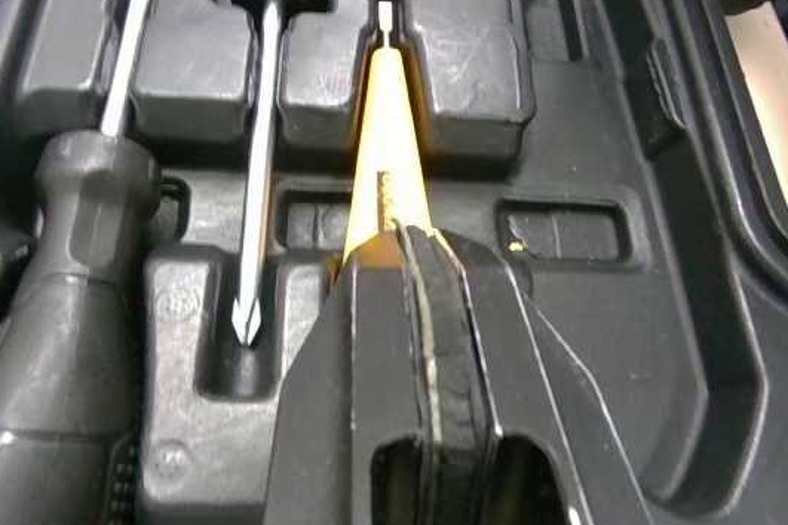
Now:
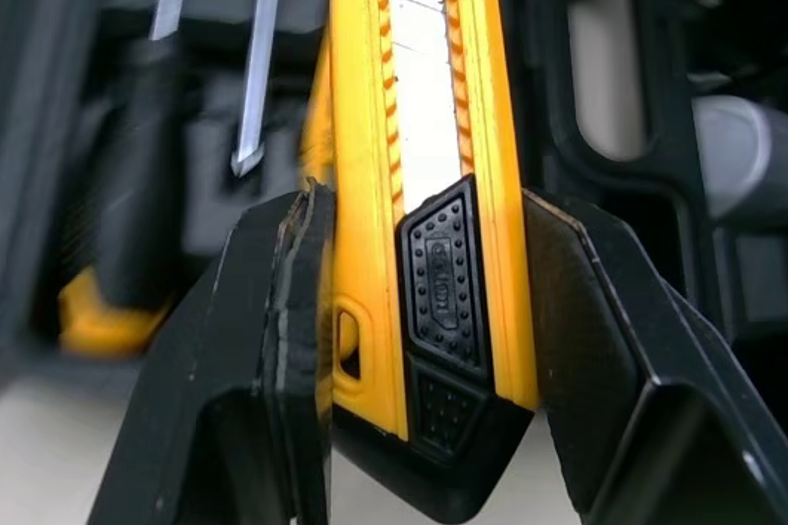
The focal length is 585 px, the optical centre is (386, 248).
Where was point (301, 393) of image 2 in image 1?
on the gripper
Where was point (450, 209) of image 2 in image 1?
moved
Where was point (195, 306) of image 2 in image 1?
on the gripper
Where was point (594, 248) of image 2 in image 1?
on the gripper
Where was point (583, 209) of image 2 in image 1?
on the gripper
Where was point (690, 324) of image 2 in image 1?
on the gripper
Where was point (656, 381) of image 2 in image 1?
on the gripper
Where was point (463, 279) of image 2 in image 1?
moved
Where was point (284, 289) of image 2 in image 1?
on the gripper
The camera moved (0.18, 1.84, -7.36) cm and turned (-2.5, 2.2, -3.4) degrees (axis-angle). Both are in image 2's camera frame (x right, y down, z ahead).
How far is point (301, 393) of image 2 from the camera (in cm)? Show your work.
Same point in image 1: it moves with the camera, so can't triangulate
Depth by eye ≈ 5.6 cm
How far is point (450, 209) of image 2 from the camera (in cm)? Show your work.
Same point in image 1: it moved, so can't triangulate
Depth by eye ≈ 8.7 cm
